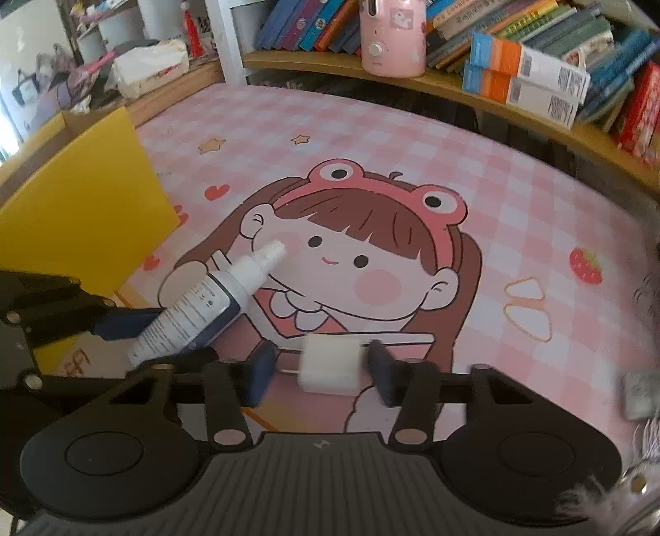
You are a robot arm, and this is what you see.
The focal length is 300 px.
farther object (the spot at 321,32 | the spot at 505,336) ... the spot at 321,32
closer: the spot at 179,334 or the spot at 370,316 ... the spot at 179,334
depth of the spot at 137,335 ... 15 cm
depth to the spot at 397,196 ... 24 cm
